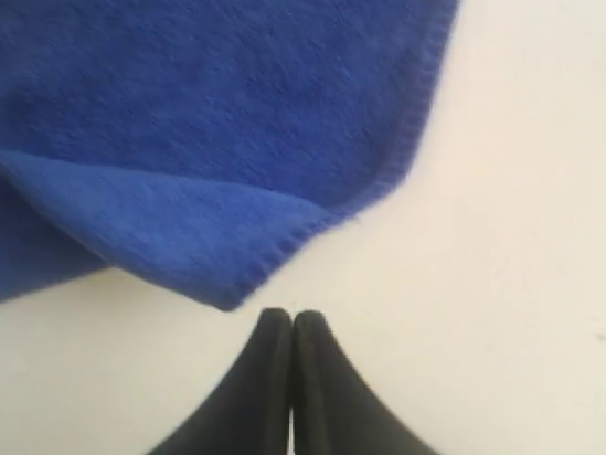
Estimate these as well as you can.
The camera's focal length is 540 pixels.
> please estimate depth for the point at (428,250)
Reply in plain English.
In this image, the depth of the point at (428,250) is roughly 0.187 m.
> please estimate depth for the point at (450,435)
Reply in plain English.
In this image, the depth of the point at (450,435) is roughly 0.204 m.
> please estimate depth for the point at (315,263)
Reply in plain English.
In this image, the depth of the point at (315,263) is roughly 0.183 m.
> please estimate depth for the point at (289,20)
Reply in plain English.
In this image, the depth of the point at (289,20) is roughly 0.165 m.
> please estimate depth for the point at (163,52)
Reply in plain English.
In this image, the depth of the point at (163,52) is roughly 0.164 m.
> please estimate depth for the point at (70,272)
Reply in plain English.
In this image, the depth of the point at (70,272) is roughly 0.168 m.
